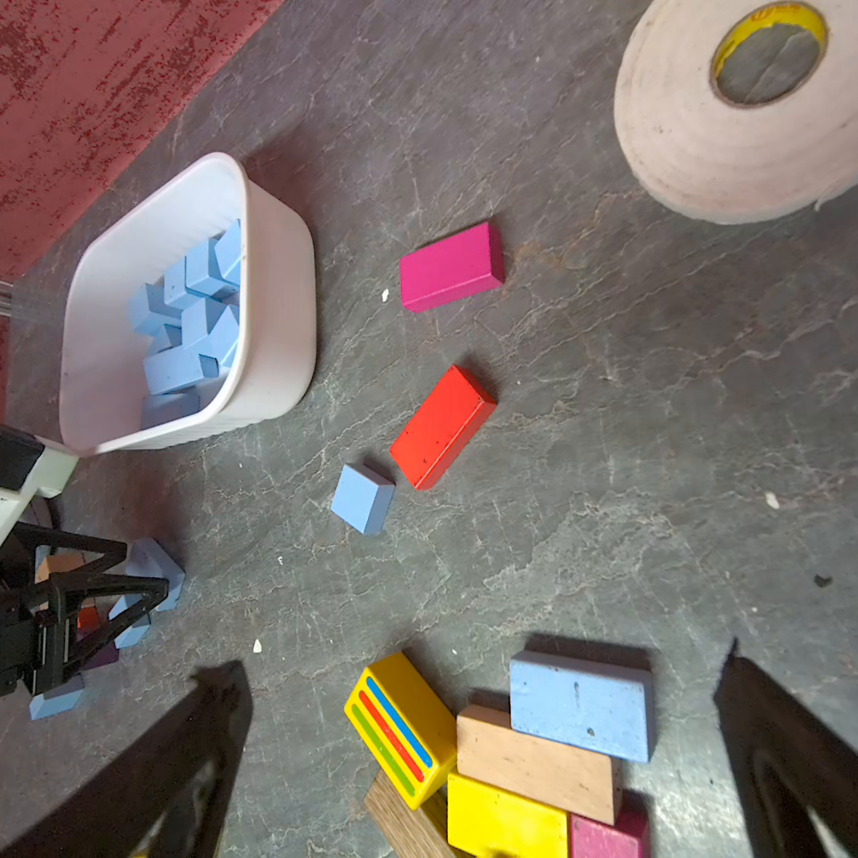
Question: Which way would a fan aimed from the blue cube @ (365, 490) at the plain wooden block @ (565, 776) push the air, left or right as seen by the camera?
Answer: right

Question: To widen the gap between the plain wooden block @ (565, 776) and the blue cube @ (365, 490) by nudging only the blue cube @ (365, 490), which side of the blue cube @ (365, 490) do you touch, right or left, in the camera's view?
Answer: right

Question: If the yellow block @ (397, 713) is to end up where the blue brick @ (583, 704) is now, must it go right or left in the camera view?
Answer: right

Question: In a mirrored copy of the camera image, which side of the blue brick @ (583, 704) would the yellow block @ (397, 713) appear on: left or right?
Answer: right

